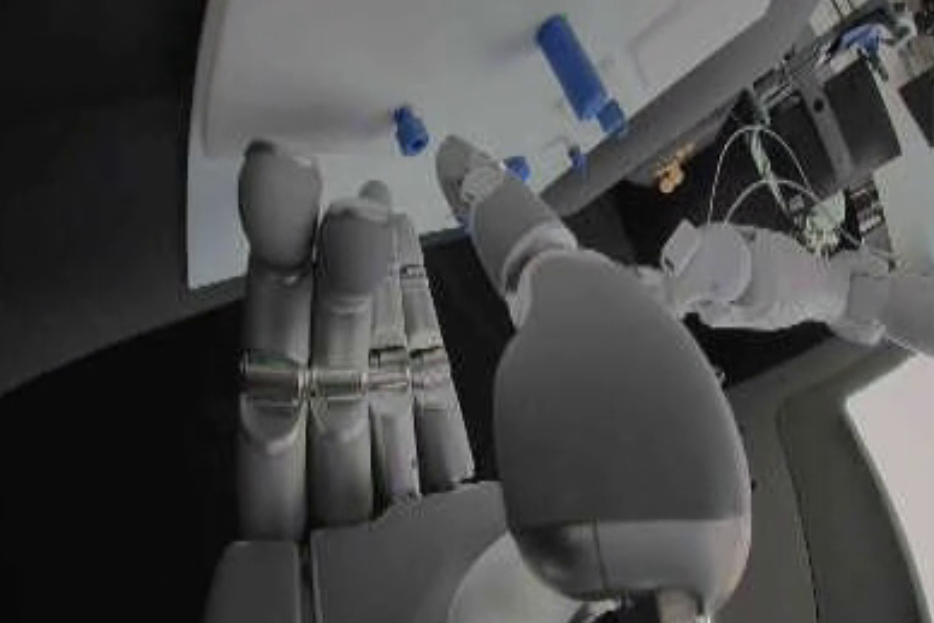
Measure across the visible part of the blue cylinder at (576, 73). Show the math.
Physical size ~ 4.1 cm
Opposite edges: (547, 19), (597, 112)
Size in the image = sqrt((597 - 547)**2 + (112 - 19)**2) = 106 px
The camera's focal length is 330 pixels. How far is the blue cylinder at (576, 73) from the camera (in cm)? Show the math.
Depth = focal length * physical size / size in the image = 330 * 4.1 / 106 = 12.8 cm
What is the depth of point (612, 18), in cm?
14.8
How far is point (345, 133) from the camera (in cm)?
12.6
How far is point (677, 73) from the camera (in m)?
0.27
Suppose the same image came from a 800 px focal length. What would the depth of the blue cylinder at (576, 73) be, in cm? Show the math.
Depth = focal length * physical size / size in the image = 800 * 4.1 / 106 = 30.9 cm
